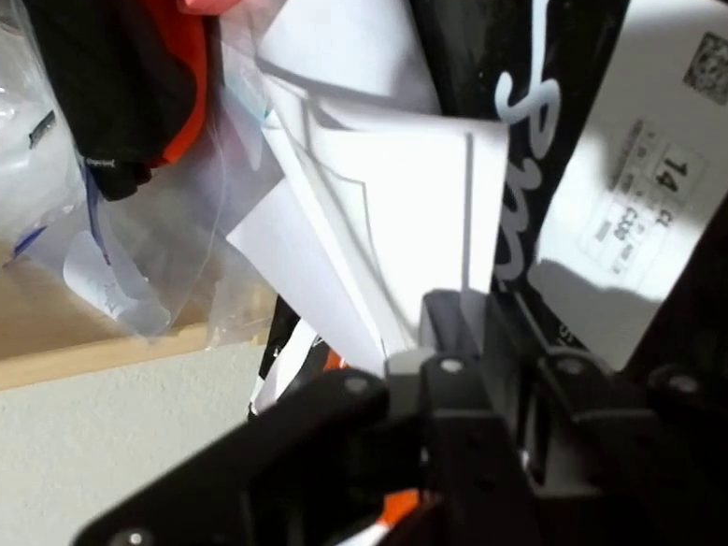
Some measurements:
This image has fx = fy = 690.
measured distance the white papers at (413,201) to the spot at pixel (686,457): 0.098 m.
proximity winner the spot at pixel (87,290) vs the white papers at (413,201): The white papers at (413,201).
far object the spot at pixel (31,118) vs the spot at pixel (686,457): The spot at pixel (31,118).
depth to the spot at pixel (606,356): 0.204 m.
